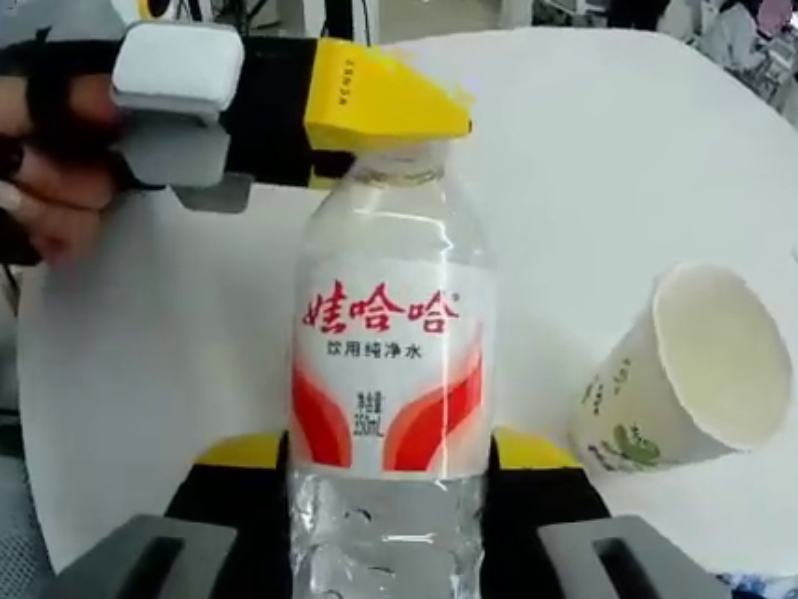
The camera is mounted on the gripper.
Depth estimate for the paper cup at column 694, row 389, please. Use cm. 8 cm
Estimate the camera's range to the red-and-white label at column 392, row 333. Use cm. 8 cm
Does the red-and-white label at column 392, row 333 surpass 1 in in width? yes
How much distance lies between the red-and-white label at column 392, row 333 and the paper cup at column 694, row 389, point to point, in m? 0.09 m
